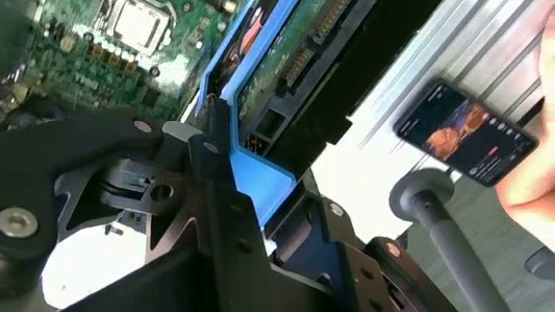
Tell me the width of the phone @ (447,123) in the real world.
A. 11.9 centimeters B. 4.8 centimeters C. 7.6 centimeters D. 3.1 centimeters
C.

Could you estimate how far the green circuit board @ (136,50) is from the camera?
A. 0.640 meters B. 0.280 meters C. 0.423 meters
C.

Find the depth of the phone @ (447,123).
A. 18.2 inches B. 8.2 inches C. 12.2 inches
A.

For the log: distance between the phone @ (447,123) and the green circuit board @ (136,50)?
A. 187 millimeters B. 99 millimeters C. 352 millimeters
C.

